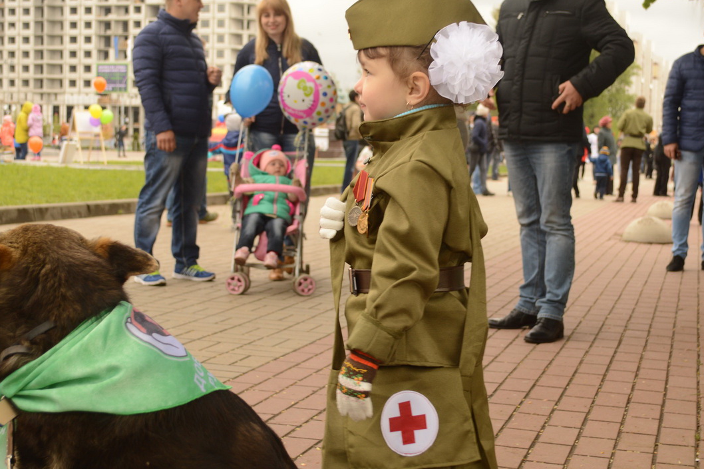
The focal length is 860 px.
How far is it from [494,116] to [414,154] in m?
35.1

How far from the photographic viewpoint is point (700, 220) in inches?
541

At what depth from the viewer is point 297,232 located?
774cm

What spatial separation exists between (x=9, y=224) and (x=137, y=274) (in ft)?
36.0

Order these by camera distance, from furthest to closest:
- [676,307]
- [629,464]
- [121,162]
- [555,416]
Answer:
[121,162] → [676,307] → [555,416] → [629,464]

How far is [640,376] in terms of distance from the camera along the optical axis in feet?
16.3

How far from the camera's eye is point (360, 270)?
238 cm

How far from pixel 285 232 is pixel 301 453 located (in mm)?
4161

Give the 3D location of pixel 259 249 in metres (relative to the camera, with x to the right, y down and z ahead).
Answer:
(-0.84, 0.14, 7.78)

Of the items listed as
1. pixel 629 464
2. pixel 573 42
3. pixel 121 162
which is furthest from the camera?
pixel 121 162

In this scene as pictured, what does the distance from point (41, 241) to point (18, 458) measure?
1.84 feet

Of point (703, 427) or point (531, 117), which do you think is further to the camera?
point (531, 117)

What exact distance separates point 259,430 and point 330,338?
11.8ft

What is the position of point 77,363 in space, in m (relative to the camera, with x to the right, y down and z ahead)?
(-0.66, 0.31, 2.09)

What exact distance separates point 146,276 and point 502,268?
3.87 meters

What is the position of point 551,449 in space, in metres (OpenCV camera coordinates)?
(0.87, 0.94, 3.74)

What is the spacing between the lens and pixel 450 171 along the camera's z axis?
227 cm

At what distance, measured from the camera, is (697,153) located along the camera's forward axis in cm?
870

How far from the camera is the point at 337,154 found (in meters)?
56.8

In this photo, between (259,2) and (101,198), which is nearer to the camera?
(259,2)

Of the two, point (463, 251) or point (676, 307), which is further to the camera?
point (676, 307)

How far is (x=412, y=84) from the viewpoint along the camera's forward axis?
238 centimetres

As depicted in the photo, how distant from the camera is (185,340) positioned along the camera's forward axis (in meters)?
5.67
